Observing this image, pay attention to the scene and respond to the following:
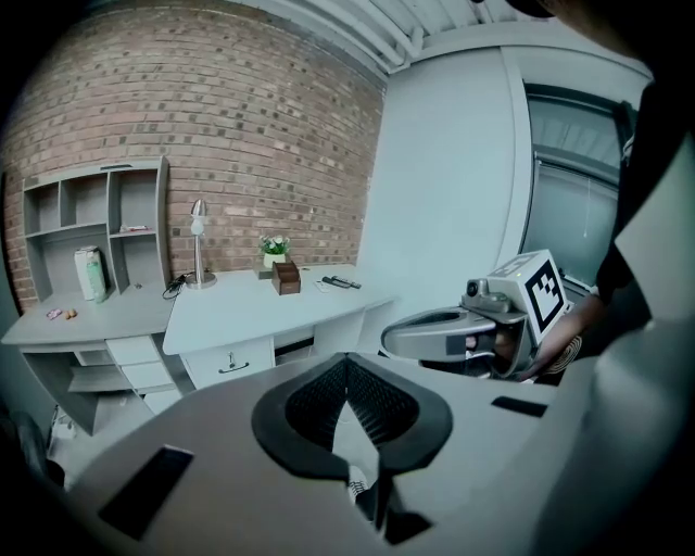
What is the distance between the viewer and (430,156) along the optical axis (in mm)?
909

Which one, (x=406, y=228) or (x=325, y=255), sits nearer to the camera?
(x=406, y=228)

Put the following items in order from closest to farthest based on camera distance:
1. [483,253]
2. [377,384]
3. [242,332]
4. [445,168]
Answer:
[377,384]
[242,332]
[483,253]
[445,168]

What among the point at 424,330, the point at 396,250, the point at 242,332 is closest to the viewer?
the point at 424,330

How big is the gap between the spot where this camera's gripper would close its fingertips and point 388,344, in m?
0.054

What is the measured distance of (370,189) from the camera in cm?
133.5

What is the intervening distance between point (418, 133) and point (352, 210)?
2.637ft

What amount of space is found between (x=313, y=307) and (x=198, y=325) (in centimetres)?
43.5

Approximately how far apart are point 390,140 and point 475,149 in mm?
696

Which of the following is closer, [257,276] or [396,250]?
[257,276]

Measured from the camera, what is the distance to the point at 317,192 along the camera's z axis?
1053mm

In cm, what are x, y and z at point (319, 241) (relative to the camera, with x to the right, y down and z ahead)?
(-19.1, -26.0, 120.7)

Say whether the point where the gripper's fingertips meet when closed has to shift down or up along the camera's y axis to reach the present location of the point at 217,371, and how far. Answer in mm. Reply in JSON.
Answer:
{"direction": "down", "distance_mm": 286}

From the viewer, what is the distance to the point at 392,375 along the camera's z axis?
69 millimetres

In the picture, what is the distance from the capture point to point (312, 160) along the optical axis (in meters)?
0.935

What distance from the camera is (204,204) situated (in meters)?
0.469

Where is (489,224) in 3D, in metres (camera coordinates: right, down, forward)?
(0.810, -0.292, 0.725)

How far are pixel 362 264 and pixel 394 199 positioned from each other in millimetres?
630

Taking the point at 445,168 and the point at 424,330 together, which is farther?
the point at 445,168

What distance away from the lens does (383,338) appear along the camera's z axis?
155 mm

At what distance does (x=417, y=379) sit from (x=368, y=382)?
0.026 metres

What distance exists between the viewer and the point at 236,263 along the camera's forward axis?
868 millimetres

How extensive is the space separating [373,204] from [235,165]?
1055mm

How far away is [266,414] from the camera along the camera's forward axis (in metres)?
0.041

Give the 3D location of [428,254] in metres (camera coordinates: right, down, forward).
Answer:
(0.559, -0.144, 1.028)

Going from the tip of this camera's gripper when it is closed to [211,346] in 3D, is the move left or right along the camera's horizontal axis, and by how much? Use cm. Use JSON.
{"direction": "left", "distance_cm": 39.1}

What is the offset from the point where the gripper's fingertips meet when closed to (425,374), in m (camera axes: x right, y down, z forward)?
(0.029, -0.007, -0.044)
